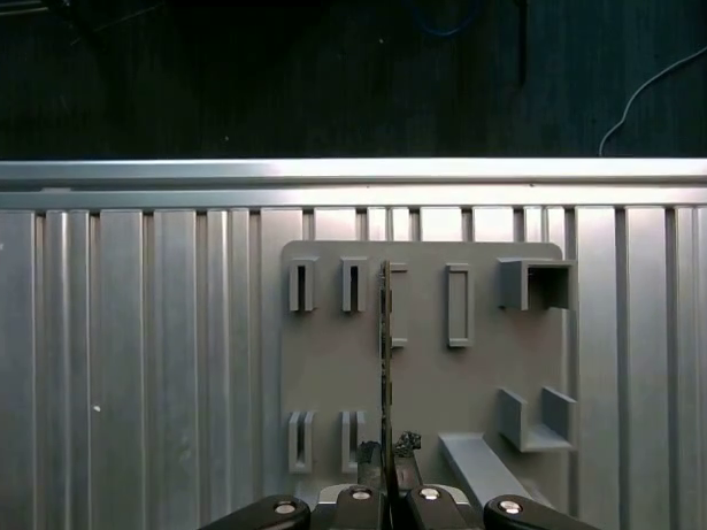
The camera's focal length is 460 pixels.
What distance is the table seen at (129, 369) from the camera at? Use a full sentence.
The table seen at (129, 369) has a depth from the camera of 33.3 cm.

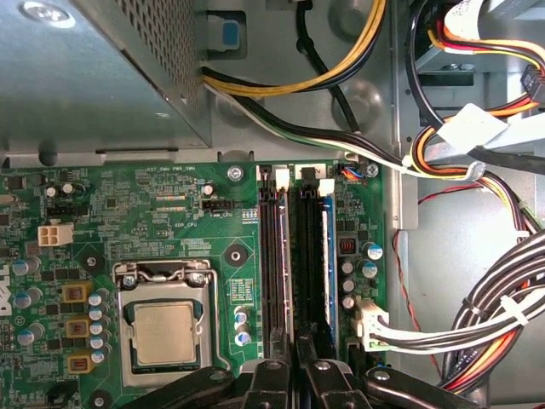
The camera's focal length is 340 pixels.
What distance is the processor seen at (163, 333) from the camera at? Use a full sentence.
The processor seen at (163, 333) has a depth from the camera of 17.3 cm.

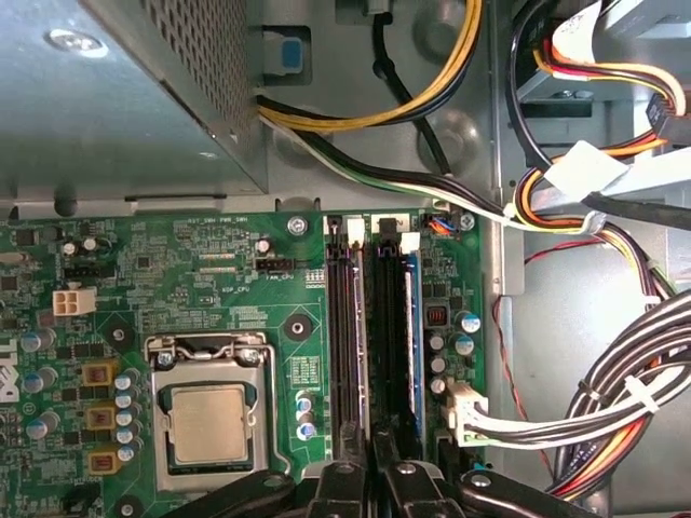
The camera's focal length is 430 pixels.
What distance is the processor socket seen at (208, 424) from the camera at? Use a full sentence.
The processor socket seen at (208, 424) has a depth from the camera of 17.6 cm.

